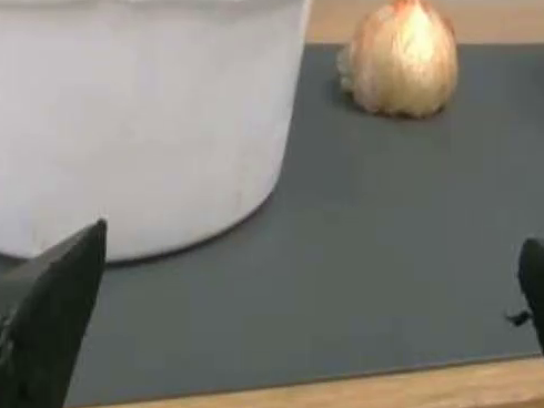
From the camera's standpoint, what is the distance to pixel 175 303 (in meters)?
0.233

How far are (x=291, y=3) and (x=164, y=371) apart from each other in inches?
5.04

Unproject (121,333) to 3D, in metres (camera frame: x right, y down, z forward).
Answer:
(-0.061, 0.040, 0.217)

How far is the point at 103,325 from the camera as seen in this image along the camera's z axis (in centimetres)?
22.0

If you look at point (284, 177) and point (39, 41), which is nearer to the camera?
point (39, 41)

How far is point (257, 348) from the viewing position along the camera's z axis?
215 millimetres

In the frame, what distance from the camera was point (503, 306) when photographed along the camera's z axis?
0.242 metres

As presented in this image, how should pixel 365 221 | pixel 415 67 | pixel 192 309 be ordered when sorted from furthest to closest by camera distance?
pixel 415 67 → pixel 365 221 → pixel 192 309

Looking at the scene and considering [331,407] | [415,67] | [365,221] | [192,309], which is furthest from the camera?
[415,67]

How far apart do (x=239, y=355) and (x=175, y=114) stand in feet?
0.256

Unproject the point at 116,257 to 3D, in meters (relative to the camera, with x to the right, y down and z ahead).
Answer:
(-0.072, 0.019, 0.248)

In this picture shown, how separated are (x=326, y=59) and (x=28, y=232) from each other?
1.130 feet

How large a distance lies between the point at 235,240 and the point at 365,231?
0.069 m

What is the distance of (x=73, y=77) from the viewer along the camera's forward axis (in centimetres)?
20.5

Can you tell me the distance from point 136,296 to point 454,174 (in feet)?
0.684

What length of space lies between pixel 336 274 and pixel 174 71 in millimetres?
102

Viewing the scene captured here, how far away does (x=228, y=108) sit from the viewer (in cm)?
23.7

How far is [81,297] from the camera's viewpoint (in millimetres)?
115

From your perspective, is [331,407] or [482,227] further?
[482,227]

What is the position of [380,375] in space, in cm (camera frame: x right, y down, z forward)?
(4.2, 5.0, 20.8)

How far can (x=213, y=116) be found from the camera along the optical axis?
0.766ft

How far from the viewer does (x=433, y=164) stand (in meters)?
0.351

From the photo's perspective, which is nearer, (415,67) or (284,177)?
(284,177)
